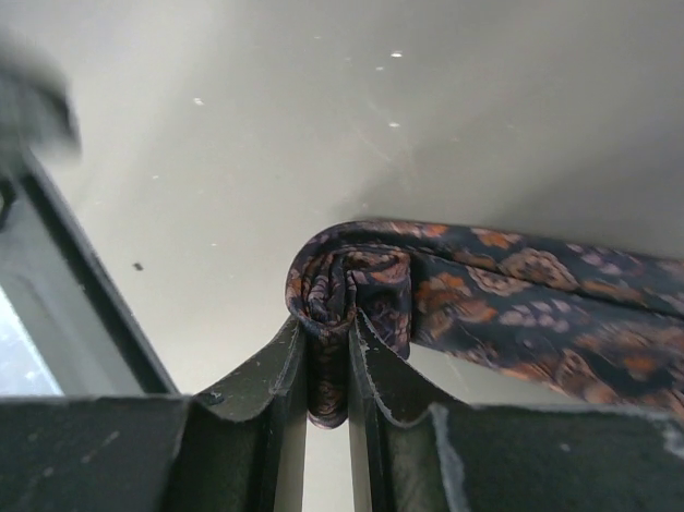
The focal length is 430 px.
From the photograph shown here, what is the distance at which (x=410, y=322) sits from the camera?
0.494 ft

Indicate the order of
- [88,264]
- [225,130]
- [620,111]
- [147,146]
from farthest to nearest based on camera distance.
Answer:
[88,264] > [147,146] > [225,130] > [620,111]

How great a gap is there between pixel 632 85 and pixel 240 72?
131 mm

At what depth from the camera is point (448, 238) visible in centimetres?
13.8

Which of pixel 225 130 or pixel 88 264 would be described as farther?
pixel 88 264

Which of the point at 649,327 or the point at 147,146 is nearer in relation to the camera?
the point at 649,327

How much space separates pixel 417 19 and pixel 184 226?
0.477ft

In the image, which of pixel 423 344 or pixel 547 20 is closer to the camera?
pixel 547 20

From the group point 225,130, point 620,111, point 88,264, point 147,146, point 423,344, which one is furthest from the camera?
point 88,264

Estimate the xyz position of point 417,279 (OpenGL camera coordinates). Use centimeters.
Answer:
(2.6, -0.8, -14.7)

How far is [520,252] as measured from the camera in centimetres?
12.7

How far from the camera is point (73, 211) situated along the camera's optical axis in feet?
0.88

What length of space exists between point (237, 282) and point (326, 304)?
88mm

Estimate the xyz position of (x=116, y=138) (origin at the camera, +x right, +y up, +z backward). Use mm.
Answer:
(-119, 62, -223)

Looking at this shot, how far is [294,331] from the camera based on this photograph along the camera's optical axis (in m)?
0.12

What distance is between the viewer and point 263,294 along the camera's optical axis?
19.9cm

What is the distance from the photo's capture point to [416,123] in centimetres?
13.7

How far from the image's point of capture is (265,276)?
195 millimetres

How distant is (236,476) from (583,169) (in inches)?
4.51

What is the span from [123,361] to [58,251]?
88 mm

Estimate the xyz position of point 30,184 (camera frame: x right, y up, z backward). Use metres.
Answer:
(-0.213, 0.049, -0.287)

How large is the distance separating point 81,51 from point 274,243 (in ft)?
0.48

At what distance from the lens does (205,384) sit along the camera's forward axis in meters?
0.25
